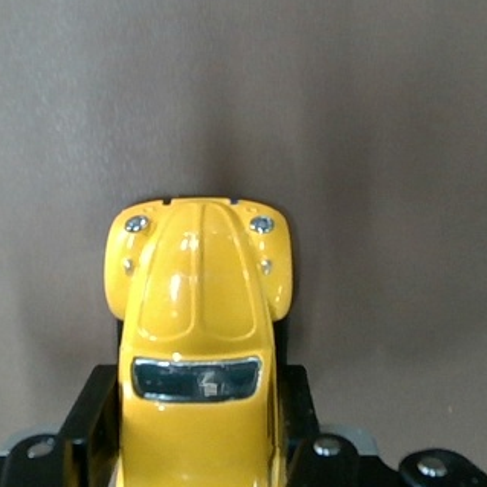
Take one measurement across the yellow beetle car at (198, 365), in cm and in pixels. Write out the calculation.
Physical size: about 3.5 cm
Edges: (118, 365), (275, 365)
Apparent size = 275 - 118 = 157 px
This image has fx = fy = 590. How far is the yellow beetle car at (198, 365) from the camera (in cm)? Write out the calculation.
Depth = focal length * physical size / apparent size = 590 * 3.5 / 157 = 13.2 cm
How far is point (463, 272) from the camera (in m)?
0.16
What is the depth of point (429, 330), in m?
0.16
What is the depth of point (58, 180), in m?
0.15
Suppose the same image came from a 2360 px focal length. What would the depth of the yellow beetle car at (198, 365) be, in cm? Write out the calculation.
Depth = focal length * physical size / apparent size = 2360 * 3.5 / 157 = 52.6 cm
